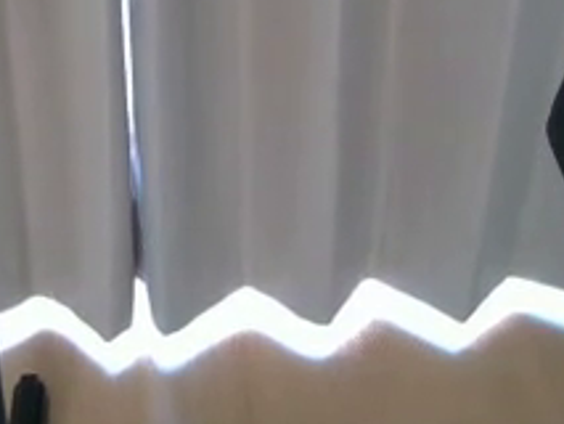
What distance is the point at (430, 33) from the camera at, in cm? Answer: About 88.5 centimetres.
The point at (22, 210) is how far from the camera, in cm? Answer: About 98.7 centimetres.
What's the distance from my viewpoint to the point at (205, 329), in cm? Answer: About 107.0 centimetres.
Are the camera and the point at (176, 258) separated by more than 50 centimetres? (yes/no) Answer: Yes.
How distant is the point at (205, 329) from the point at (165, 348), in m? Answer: About 0.054 metres.
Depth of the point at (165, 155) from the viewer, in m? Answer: About 0.921 metres.
